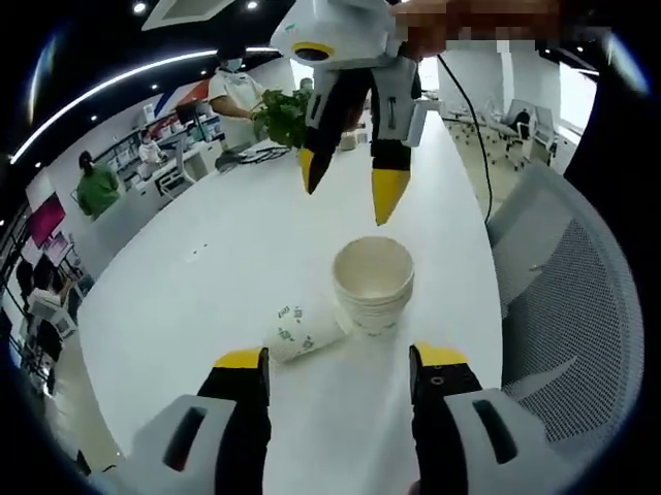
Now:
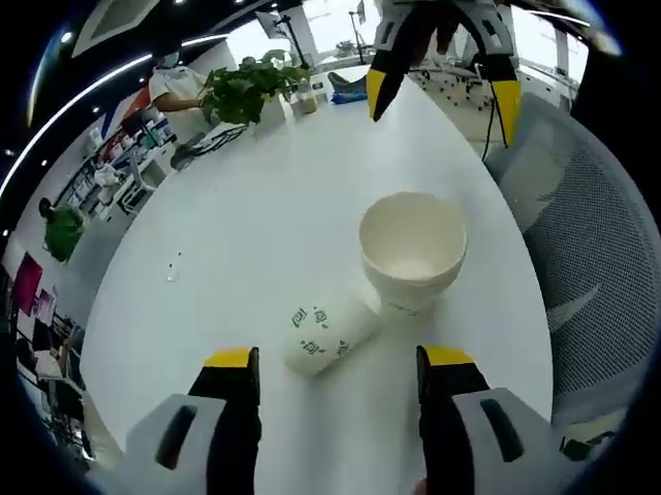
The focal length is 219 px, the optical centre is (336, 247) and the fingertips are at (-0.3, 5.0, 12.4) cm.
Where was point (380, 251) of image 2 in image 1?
[350, 279]
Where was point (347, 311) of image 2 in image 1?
[318, 315]
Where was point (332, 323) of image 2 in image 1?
[304, 321]
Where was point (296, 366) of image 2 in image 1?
[270, 347]
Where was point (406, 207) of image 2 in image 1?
[374, 251]
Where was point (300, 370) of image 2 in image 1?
[271, 352]
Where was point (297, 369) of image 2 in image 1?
[270, 350]
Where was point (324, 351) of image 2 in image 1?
[294, 340]
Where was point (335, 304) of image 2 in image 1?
[311, 307]
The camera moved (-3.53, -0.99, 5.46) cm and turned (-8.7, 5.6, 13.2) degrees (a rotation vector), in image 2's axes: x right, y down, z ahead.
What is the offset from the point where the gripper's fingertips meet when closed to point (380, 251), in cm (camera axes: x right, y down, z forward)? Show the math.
In image 1: (350, 279)
Lens distortion: small
Corrected for the turn = (350, 279) rotated by (8.7, -5.6, -13.2) degrees = (332, 244)
Shift in x = 332 - 380 = -48 px
Pixels from centre = 332 - 336 = -4 px
Depth = (focal length × move right - pixels from centre × move ahead) / shift = (219 × (-3.53) - (-4) × 5.46) / (-48) = (-773.07 - (-21.84)) / (-48) = -751.23 / (-48) = 15.7 cm
Right of the camera = (x - centre x) × depth / focal length = (380 - 336) × 15.7 / 219 = 3.2 cm
Down from the camera = (y - centre y) × depth / focal length = (251 - 247) × 15.7 / 219 = 0.3 cm
Offset = (right, down, depth) - fingertips = (3.2, 0.3, 15.7) - (-0.3, 5.0, 12.4) = (3.5, -4.7, 3.3) cm
Between the fingers? no
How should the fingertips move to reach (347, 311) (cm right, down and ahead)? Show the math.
In image 1: (318, 315)
Lens distortion: small
Corrected for the turn = (318, 315) rotated by (8.7, -5.6, -13.2) degrees = (309, 285)
Shift in x = 309 - 347 = -38 px
Pixels from centre = 309 - 336 = -27 px
Depth = (focal length × move right - pixels from centre × move ahead) / shift = (219 × (-3.53) - (-27) × 5.46) / (-38) = (-773.07 - (-147.42)) / (-38) = -625.65 / (-38) = 16.5 cm
Right of the camera ≈ 0.9 cm
Down from the camera ≈ 5.0 cm
Offset = (right, down, depth) - fingertips = (0.9, 5.0, 16.5) - (-0.3, 5.0, 12.4) = (1.2, 0.0, 4.1) cm
Between the fingers? no
